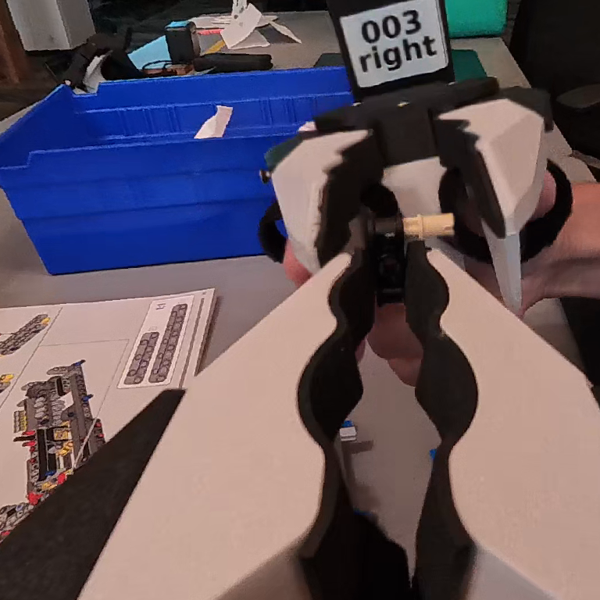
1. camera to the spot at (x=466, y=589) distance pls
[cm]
Somewhere near 6.7 cm.
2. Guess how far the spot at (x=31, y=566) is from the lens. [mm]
It's roughly 73 mm from the lens.
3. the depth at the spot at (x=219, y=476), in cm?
About 8.2 cm from the camera.
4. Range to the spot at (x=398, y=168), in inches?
9.2 in, roughly.
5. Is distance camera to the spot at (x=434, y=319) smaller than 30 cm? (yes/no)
yes
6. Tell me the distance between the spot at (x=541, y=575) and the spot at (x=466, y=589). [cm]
About 0.9 cm.
